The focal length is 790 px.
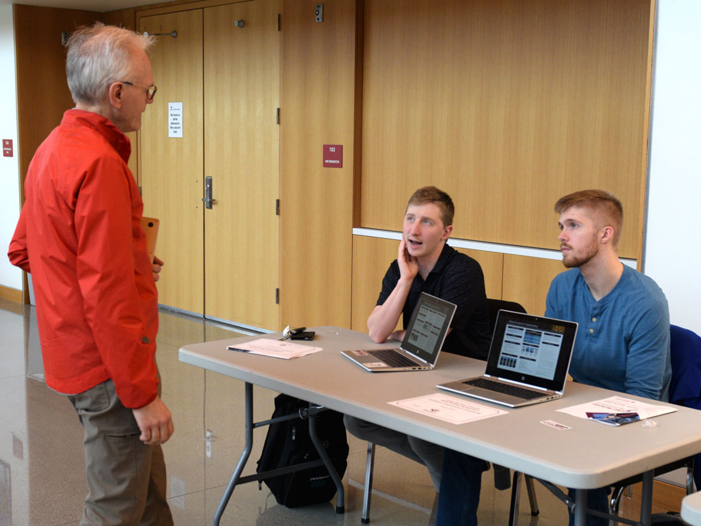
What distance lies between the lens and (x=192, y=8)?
667cm

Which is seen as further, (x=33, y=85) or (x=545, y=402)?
(x=33, y=85)

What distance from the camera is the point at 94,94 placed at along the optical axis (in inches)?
73.7

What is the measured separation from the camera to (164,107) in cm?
701

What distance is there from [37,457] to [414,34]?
322cm

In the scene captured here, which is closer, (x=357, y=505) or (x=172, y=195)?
(x=357, y=505)

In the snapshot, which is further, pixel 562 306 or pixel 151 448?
pixel 562 306

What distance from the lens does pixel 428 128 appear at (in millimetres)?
4897

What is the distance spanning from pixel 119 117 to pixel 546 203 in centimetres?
289

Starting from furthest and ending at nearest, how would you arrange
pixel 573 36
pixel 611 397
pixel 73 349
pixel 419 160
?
pixel 419 160
pixel 573 36
pixel 611 397
pixel 73 349

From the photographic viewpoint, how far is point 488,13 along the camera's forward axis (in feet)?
14.8

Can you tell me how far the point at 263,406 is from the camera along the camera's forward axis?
445cm

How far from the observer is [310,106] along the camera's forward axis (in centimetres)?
561

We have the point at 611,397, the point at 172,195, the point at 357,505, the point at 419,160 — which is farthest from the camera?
the point at 172,195

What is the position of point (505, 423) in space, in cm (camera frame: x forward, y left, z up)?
(195, -38, -39)

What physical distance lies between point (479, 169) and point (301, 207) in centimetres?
159

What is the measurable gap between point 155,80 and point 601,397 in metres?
5.74

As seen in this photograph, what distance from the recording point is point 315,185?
563 cm

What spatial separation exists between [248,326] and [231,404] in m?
1.99

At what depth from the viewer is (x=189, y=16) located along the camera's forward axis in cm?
671

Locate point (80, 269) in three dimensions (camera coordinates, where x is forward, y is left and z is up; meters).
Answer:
(1.76, 0.60, -0.01)

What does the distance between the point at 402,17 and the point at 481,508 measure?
10.3 ft

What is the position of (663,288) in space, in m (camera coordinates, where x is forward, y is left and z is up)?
(3.13, -1.24, -0.10)
